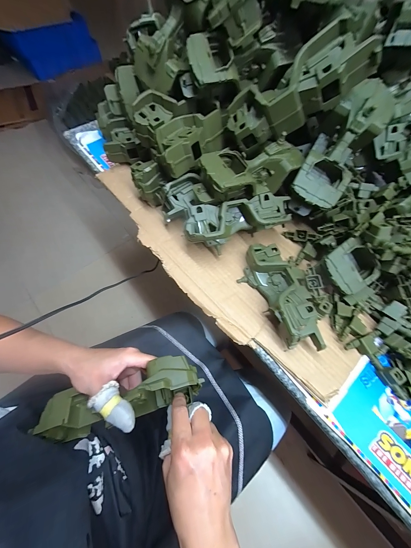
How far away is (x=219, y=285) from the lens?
13.82 inches

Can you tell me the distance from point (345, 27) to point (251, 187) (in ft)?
0.625

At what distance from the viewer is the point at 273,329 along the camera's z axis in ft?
1.040

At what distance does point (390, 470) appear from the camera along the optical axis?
250 millimetres

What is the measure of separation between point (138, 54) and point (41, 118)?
200.0cm

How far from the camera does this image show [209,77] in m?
0.314

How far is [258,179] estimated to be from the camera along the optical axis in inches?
14.08

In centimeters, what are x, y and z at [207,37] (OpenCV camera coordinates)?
(0.2, -33.8, 31.7)

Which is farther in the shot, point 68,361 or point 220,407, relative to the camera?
point 220,407

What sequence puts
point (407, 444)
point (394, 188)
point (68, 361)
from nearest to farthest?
point (68, 361)
point (407, 444)
point (394, 188)

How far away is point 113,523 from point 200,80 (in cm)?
57.7

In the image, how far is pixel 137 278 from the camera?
105.4 centimetres

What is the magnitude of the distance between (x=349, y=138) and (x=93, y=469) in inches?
21.99

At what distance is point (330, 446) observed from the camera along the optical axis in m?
0.685

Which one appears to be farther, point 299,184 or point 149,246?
point 149,246

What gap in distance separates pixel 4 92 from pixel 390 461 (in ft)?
10.093

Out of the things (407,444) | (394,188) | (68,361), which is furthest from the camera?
(394,188)

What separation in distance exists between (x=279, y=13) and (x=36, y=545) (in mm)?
588

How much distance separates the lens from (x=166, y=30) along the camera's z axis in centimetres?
31.8

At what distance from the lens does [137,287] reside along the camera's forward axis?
1.069 metres

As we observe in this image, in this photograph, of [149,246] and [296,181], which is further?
[149,246]

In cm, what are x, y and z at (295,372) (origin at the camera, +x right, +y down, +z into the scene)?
(12.7, 14.2, 28.9)

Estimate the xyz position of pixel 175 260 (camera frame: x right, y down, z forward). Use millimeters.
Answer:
(-53, -22, 367)
